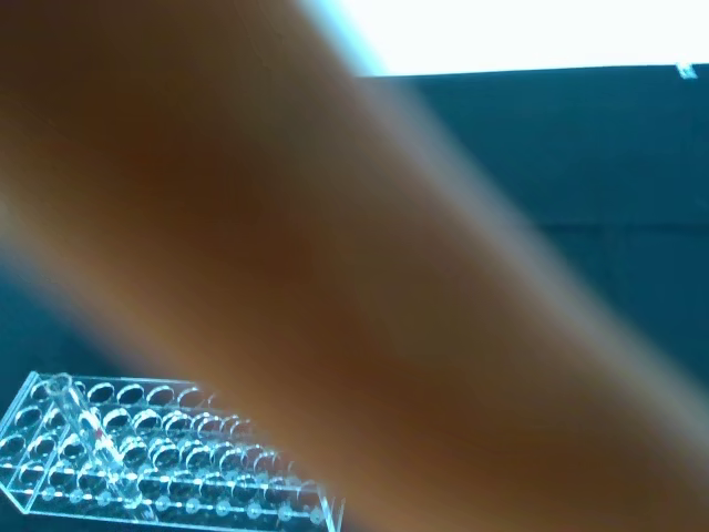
- camera to the point at (211, 448) distance pls
- ~21.4 inches
- Find out if the rack located at (206, 472) is farther than 14 inches from the camera
Yes or no?
- yes
- which is nearer, the point at (593, 110) or the point at (42, 276)
- the point at (42, 276)
- From where the camera is, is the point at (638, 202) the more distant one compared to the point at (423, 144)? Yes or no?
- no
- How far is the point at (619, 249) from where the picture was taken?
- ~26.6 inches
- What depth would a depth sensor at the camera report for the point at (139, 493)?
- ~20.6 inches
